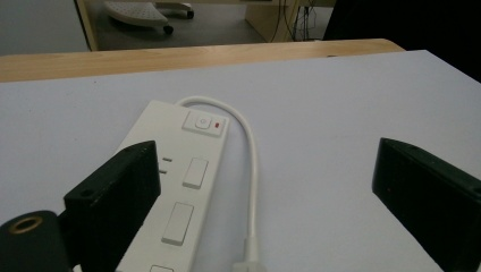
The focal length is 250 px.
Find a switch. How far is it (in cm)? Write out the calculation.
Location: (176, 229)
Edge pixels: (171, 244), (183, 204)
Size in pixels = √((183 − 171)² + (244 − 204)²) = 42 px
Real size ≈ 2.9 cm
Distance from the camera = focal length × real size / size in pixels = 250 × 2.9 / 42 = 17.3 cm
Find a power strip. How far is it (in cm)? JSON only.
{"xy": [187, 130], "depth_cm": 23.4}
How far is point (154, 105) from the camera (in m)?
0.250
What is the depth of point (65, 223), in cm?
6.0
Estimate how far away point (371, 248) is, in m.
0.212
